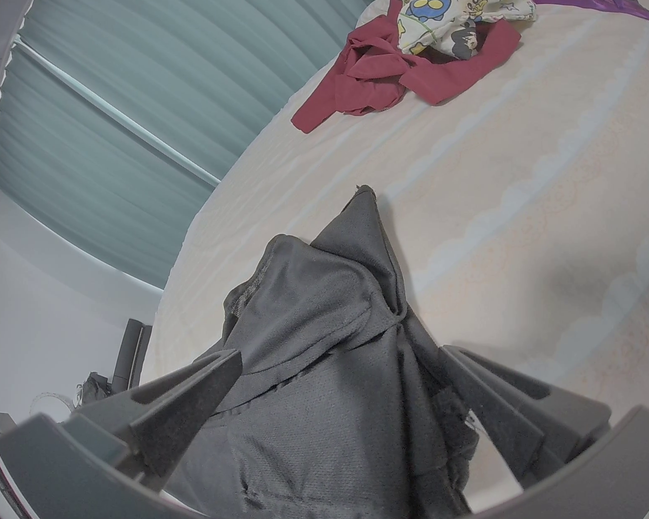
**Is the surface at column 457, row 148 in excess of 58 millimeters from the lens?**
yes

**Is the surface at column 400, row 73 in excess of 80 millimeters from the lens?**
yes

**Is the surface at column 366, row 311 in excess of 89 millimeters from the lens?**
yes

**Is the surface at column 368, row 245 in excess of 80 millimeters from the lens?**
yes

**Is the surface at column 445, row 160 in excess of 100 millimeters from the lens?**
yes

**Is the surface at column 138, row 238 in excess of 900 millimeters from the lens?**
yes

